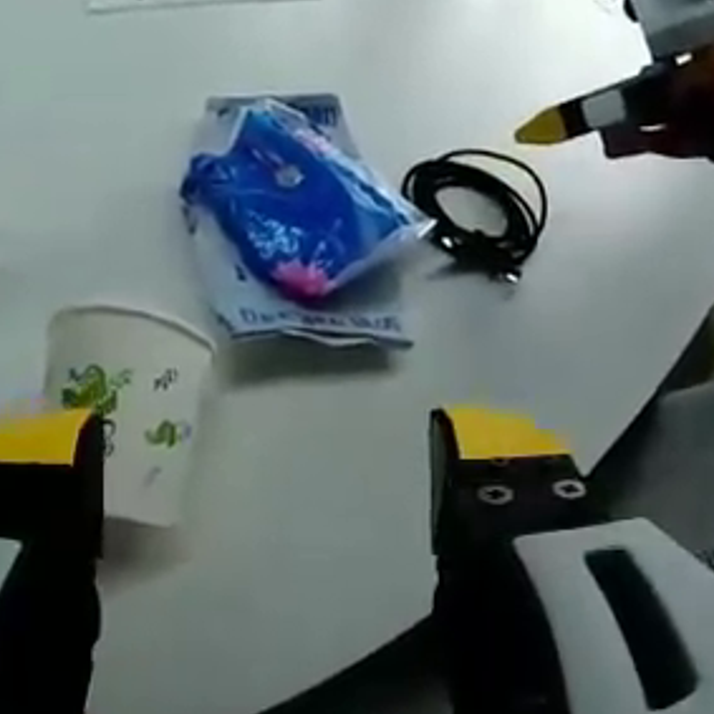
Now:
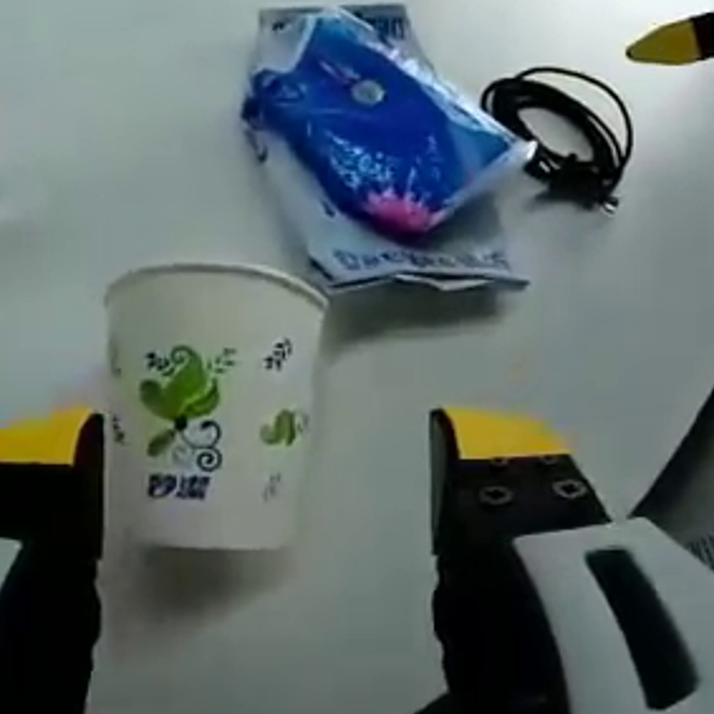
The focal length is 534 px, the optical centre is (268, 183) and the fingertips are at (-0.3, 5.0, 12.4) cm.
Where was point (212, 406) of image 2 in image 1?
[110, 409]
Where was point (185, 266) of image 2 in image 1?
[102, 307]
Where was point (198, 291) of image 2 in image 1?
[112, 328]
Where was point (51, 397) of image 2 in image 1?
[10, 408]
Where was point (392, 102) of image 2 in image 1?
[308, 185]
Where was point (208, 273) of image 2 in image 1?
[118, 314]
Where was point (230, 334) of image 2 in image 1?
[130, 359]
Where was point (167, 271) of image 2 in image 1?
[91, 311]
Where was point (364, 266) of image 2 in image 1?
[261, 321]
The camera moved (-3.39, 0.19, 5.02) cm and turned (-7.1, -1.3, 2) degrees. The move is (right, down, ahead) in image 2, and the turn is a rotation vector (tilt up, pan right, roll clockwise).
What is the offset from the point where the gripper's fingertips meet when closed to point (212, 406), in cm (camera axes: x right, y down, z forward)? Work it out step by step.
In image 1: (110, 409)
Lens distortion: too large to triangulate
Estimated depth ≈ 13.0 cm
Right of the camera ≈ -1.5 cm
Down from the camera ≈ 5.8 cm
Offset = (right, down, depth) − fingertips = (-1.5, 5.8, 13.0) − (-0.3, 5.0, 12.4) = (-1.2, 0.8, 0.6) cm
If I closed now, would that point be between the fingertips? maybe
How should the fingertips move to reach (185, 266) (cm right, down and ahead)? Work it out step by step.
In image 1: (102, 307)
Lens distortion: too large to triangulate
Estimated depth ≈ 15.1 cm
Right of the camera = (x − centre x) × depth / focal length = (185 − 268) × 15.1 / 534 = -2.3 cm
Down from the camera = (y − centre y) × depth / focal length = (266 − 183) × 15.1 / 534 = 2.3 cm
Offset = (right, down, depth) − fingertips = (-2.3, 2.3, 15.1) − (-0.3, 5.0, 12.4) = (-2.0, -2.7, 2.7) cm
If I closed now, would that point be between the fingertips? no
